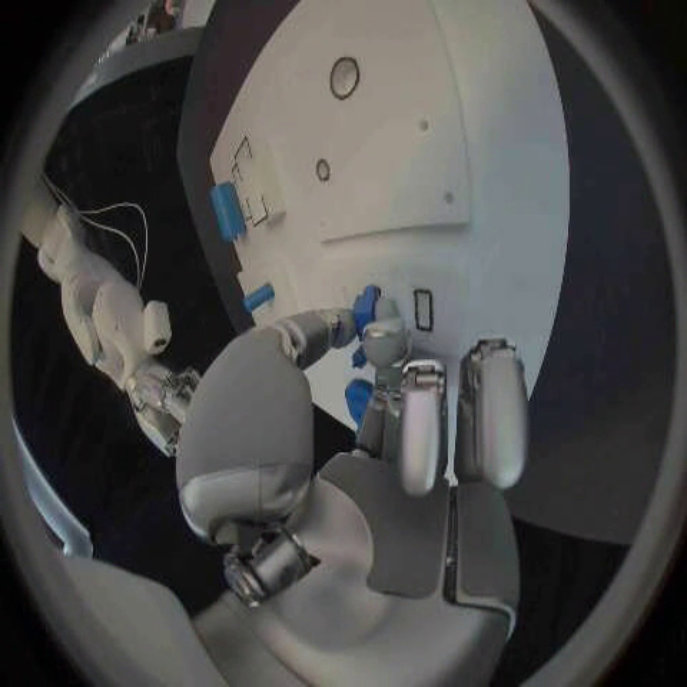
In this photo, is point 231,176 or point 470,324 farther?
point 231,176

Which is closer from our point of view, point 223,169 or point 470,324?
point 470,324

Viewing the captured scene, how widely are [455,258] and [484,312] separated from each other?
0.030m

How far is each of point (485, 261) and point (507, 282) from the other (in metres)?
0.015

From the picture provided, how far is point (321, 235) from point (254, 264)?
0.498 ft

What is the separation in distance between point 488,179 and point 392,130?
0.053 meters

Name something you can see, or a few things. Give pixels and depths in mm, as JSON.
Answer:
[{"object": "small blue peg", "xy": [367, 304], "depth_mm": 126}]

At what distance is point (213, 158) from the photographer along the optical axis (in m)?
0.201

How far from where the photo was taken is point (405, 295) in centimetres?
12.3

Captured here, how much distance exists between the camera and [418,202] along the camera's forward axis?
0.089 meters

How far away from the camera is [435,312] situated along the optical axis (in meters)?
0.114

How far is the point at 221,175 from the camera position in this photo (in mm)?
205

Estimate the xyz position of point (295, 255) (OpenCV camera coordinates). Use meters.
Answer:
(-0.051, -0.070, 0.180)

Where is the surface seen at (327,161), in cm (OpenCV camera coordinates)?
(-1.4, -10.0, 11.0)

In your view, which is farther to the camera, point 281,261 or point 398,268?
point 281,261

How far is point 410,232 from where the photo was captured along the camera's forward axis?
0.103m

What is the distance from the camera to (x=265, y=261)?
22.1cm

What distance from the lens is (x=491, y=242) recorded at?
0.250 ft
